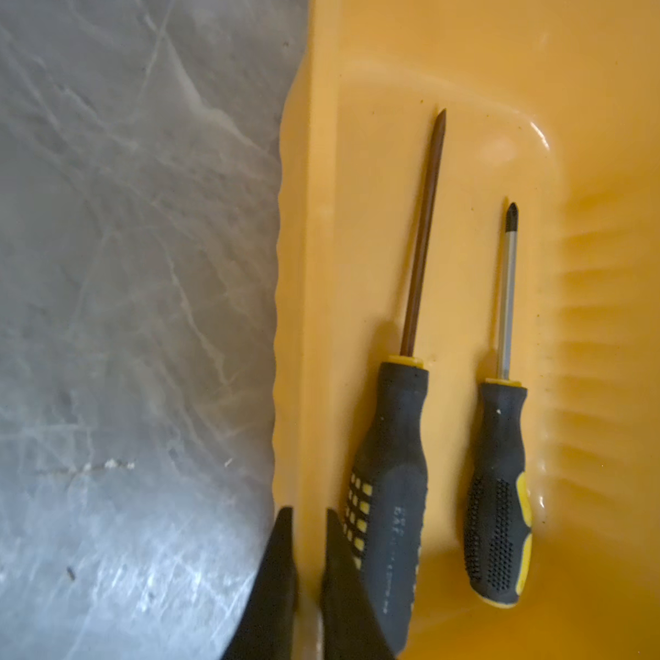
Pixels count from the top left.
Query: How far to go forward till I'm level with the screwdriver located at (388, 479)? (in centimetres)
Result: 3.2 cm
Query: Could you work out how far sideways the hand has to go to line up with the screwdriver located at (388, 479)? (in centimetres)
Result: right: 3.1 cm
